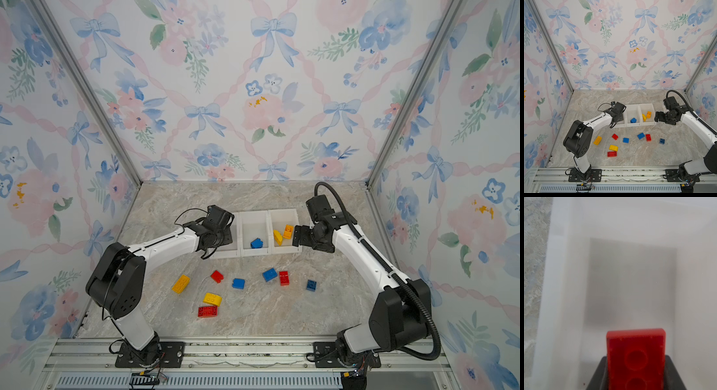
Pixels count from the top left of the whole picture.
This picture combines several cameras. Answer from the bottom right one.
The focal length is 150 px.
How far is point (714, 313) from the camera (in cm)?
10.6
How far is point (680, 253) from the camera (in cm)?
16.7
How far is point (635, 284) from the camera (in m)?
0.17
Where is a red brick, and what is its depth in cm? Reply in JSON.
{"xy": [635, 350], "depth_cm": 7.3}
